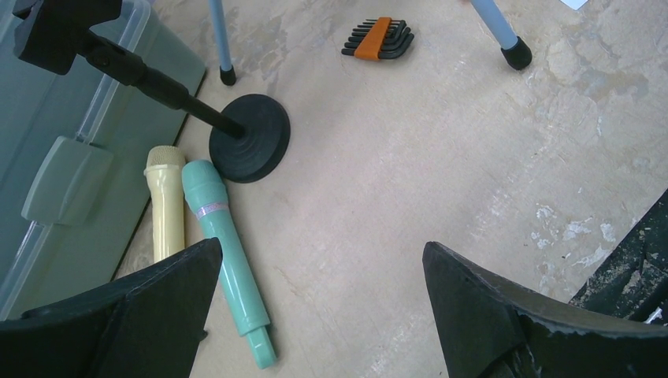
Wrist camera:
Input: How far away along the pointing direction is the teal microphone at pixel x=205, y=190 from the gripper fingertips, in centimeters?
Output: 17.0 cm.
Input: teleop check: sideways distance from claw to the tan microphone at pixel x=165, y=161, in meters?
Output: Left by 0.200 m.
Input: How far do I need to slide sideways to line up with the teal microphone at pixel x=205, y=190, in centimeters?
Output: Left by 14.0 cm.
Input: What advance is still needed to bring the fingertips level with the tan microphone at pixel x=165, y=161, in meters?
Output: 0.217 m.
